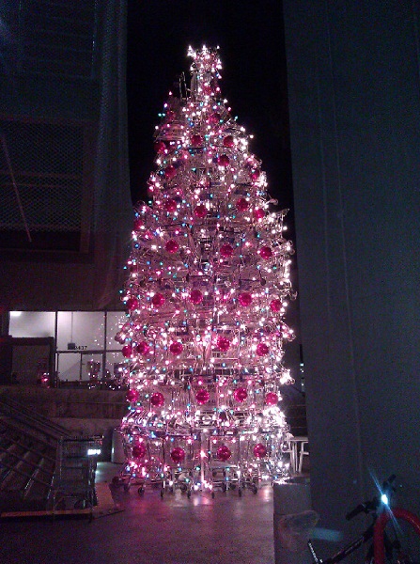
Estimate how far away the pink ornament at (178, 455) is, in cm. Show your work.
Edges: (177, 447), (177, 463)
True span ≈ 23.1 cm
Span in pixels = 463 - 447 = 16 px
Focal length ≈ 520 px
Distance = focal length * true span / span in pixels = 520 * 23.1 / 16 = 750.8 cm
